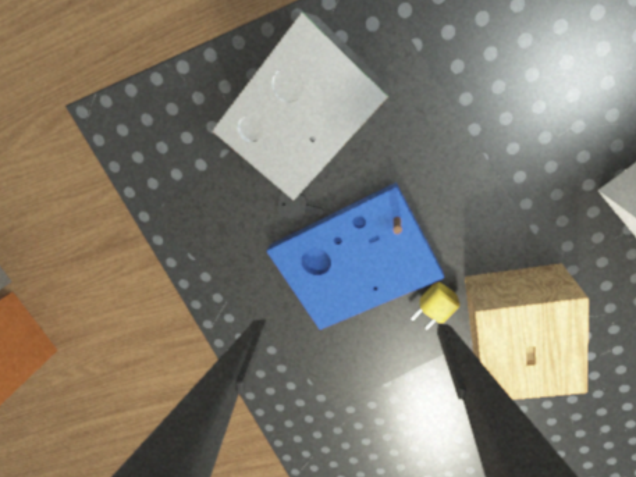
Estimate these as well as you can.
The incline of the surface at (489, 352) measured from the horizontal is 0°.
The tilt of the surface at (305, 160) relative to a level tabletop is 0°.
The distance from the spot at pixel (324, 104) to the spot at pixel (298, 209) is 13 centimeters.
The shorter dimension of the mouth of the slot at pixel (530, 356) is 1 centimeter.
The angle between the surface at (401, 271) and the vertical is 90°.
